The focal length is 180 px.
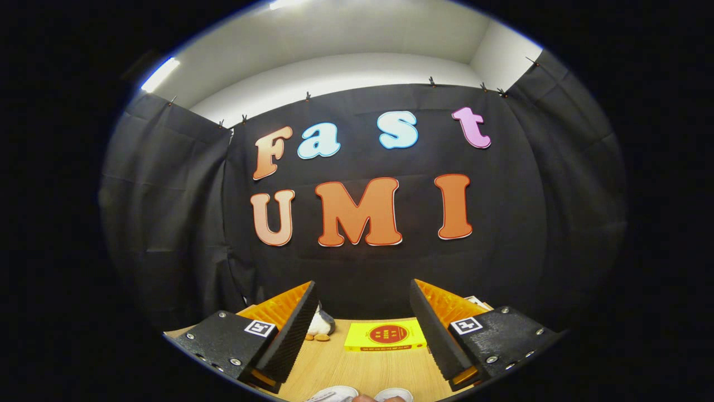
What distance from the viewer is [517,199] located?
650 millimetres

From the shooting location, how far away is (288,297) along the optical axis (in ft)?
0.366

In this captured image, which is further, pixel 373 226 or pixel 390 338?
pixel 373 226

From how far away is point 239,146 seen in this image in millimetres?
1017

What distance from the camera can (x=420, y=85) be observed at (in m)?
0.798

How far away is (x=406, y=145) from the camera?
77.7 centimetres

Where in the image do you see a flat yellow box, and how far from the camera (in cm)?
[385,335], 46.4 cm

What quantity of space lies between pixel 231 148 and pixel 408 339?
5.287ft

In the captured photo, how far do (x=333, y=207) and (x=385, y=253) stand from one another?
323 mm

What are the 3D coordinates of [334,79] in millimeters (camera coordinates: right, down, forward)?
(-204, -1071, 994)

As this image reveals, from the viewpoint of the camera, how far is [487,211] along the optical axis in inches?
26.82

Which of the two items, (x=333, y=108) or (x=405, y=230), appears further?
(x=333, y=108)

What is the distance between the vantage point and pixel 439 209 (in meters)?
0.723

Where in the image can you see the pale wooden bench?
(357,365)

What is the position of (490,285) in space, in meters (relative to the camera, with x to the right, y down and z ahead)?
(0.597, 0.414, 0.636)

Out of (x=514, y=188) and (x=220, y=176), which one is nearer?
(x=514, y=188)

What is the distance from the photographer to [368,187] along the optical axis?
0.785m

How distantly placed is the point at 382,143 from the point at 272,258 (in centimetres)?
87.1

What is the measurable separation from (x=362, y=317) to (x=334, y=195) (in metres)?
0.674
